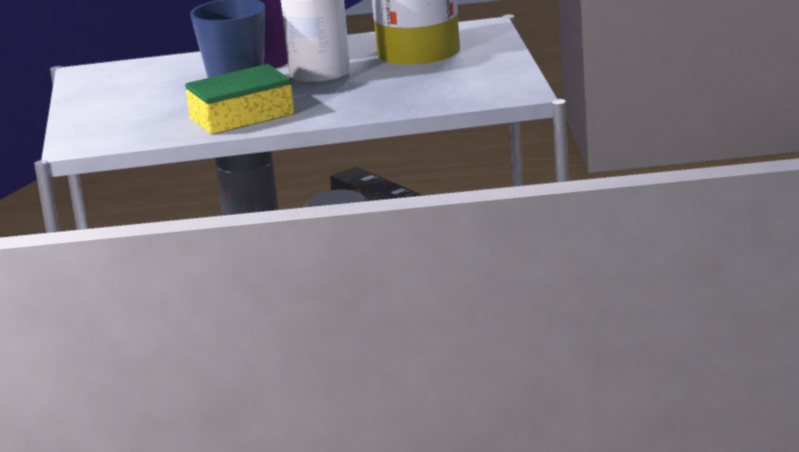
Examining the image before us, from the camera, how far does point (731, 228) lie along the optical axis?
133.5cm

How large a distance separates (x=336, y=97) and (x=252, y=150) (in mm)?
125

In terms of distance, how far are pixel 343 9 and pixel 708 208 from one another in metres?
0.671

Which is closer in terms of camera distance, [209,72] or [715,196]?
[715,196]

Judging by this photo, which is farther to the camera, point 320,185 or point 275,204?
point 320,185

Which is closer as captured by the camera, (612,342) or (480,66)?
(612,342)

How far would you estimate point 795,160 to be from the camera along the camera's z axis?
4.381 ft

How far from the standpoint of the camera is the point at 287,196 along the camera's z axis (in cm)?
502.3

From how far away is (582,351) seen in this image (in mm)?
1366

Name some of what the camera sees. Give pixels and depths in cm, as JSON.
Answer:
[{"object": "sponge", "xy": [239, 99], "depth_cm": 180.8}]

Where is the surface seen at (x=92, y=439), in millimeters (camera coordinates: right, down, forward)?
(-223, 155, 1370)

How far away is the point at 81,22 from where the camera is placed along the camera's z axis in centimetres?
535.4

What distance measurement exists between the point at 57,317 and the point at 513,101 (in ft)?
2.090

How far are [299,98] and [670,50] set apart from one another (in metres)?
3.107

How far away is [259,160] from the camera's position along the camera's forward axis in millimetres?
2032

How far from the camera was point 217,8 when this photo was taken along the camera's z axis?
1.915 m

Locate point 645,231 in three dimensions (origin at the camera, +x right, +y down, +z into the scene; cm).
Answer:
(17.4, 0.4, 133.1)

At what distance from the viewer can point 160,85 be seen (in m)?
1.958
